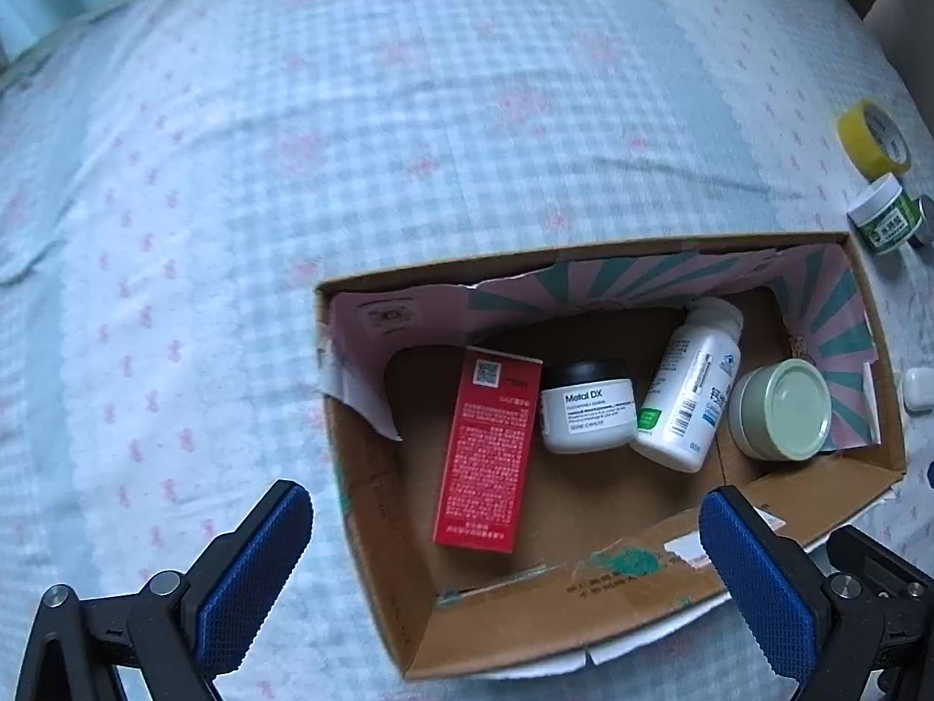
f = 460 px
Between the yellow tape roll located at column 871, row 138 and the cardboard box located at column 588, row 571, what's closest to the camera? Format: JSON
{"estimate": "cardboard box"}
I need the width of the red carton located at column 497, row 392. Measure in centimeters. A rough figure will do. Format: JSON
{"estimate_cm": 4}
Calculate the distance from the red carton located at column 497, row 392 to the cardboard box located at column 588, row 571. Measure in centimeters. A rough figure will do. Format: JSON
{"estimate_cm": 11}
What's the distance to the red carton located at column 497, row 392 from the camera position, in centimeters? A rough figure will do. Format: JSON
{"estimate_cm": 23}
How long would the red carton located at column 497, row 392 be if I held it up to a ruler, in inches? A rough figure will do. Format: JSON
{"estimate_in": 4}
